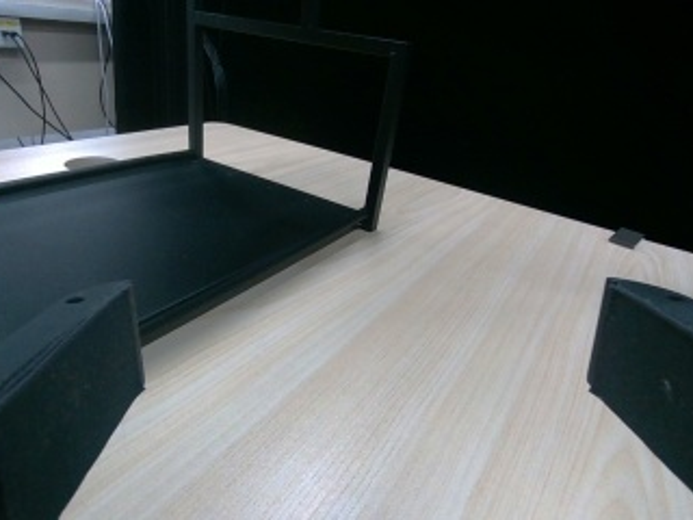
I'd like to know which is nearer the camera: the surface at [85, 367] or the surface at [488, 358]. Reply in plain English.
Comparing how far the surface at [85, 367] and the surface at [488, 358] are from the camera, the nearer is the surface at [85, 367].
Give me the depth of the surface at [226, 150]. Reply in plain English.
Measured from the camera, the surface at [226, 150] is 0.488 m away.
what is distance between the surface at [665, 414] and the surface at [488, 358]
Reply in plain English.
The vector from the surface at [665, 414] to the surface at [488, 358] has a length of 0.163 m.
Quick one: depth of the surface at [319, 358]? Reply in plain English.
The z-distance from the camera to the surface at [319, 358] is 0.221 m.
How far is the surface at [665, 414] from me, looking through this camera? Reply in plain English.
Seen from the camera, the surface at [665, 414] lies at a depth of 0.079 m.
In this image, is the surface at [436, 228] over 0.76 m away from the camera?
No
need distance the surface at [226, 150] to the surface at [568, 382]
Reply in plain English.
Taking depth into account, the surface at [226, 150] and the surface at [568, 382] are 0.388 m apart.
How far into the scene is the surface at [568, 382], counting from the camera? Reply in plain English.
The distance between the lens and the surface at [568, 382] is 0.230 m.
